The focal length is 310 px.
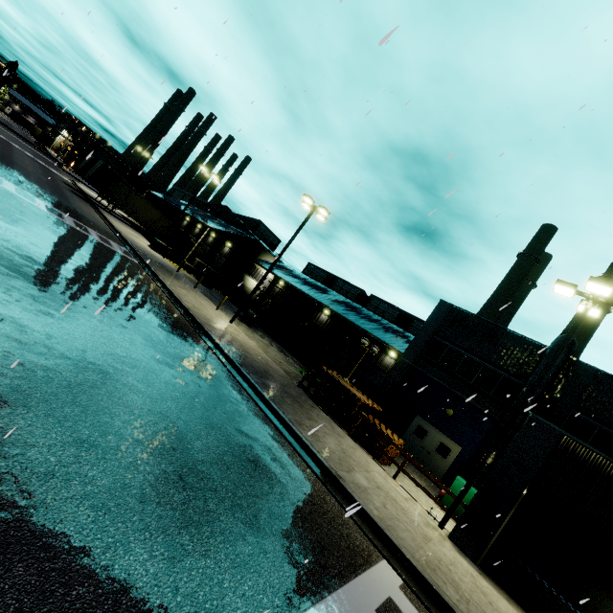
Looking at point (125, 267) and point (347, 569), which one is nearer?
point (347, 569)

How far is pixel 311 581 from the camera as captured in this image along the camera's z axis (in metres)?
4.83

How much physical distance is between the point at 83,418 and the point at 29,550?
219 cm

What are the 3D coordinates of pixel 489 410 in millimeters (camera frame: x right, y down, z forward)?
(10660, 6040, 17812)

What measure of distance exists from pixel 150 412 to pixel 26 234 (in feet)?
31.2

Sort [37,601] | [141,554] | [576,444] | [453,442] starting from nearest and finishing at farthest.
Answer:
1. [37,601]
2. [141,554]
3. [576,444]
4. [453,442]

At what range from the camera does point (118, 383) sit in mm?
6258

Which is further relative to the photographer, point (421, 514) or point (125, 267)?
point (125, 267)

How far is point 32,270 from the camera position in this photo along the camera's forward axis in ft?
27.7

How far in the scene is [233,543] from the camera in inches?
177

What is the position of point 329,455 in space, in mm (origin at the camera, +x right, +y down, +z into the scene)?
(719, 4757, 9789)

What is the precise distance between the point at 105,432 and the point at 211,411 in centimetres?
318

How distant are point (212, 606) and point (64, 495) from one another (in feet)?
6.95

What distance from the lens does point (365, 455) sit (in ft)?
41.7

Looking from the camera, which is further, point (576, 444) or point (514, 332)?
point (514, 332)

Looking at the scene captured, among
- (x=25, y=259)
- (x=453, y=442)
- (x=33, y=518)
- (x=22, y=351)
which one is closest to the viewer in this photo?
(x=33, y=518)

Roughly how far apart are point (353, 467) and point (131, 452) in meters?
7.65

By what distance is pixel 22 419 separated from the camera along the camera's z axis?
4078 millimetres

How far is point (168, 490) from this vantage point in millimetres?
4594

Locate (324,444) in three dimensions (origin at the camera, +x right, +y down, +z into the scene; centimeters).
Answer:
(60, 471, 1043)

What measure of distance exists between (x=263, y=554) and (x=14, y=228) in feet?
42.2

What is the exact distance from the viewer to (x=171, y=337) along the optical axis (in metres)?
11.0

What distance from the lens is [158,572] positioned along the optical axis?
345 centimetres
